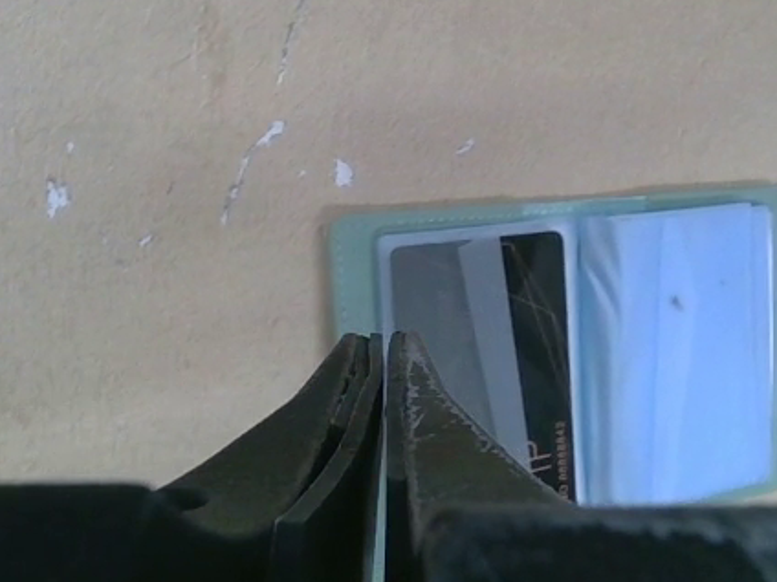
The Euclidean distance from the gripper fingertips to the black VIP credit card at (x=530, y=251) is 8.8 centimetres.
